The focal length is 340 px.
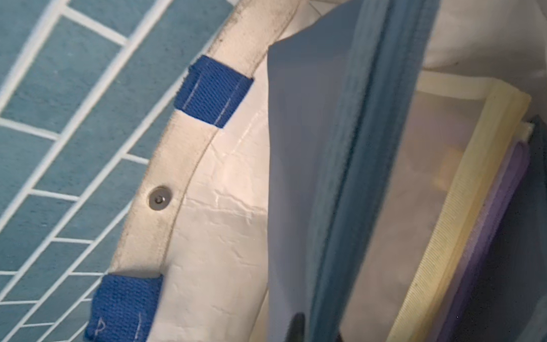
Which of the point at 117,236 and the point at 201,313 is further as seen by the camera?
the point at 117,236

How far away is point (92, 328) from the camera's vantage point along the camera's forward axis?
0.215 meters

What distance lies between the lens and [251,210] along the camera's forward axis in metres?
0.275

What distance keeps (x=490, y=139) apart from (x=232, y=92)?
145mm

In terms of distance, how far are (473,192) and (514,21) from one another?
6.9cm

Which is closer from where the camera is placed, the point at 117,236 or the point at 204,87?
the point at 204,87

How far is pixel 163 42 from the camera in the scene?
221 millimetres

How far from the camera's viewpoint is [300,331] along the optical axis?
0.087 metres

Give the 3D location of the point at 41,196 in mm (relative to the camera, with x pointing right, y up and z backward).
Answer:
(-185, -17, -295)

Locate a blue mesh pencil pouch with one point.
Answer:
(372, 145)

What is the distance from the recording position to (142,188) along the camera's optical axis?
0.749 ft

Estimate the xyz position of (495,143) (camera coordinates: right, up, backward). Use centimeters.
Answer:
(10.0, 1.2, -14.3)

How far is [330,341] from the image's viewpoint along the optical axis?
0.250ft

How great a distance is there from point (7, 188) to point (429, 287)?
0.982ft

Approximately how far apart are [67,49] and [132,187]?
13.9 cm

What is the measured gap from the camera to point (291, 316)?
147 mm

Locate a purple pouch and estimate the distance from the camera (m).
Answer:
(485, 227), 0.150 m

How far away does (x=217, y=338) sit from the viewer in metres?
0.255

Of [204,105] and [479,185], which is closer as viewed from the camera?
[479,185]
